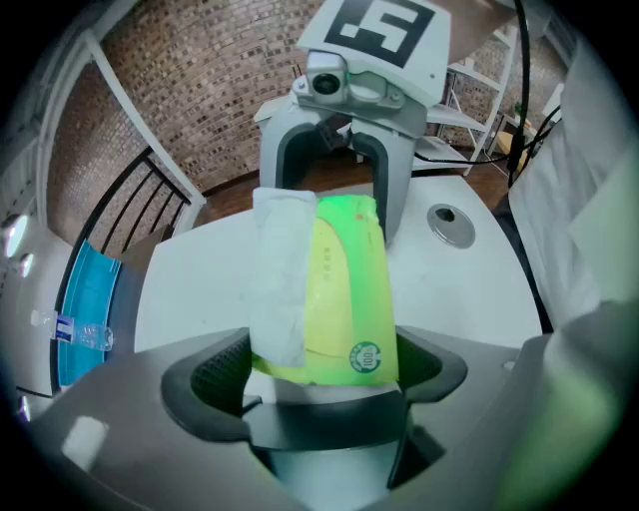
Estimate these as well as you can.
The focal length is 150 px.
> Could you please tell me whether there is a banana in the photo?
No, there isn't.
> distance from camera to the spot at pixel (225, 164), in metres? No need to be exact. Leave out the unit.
1.41
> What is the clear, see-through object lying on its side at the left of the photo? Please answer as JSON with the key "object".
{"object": "plastic bottle"}
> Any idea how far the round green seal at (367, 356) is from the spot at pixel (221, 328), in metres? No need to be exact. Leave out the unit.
0.15
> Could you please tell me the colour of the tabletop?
The tabletop is white.
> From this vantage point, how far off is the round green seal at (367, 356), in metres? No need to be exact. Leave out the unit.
0.08
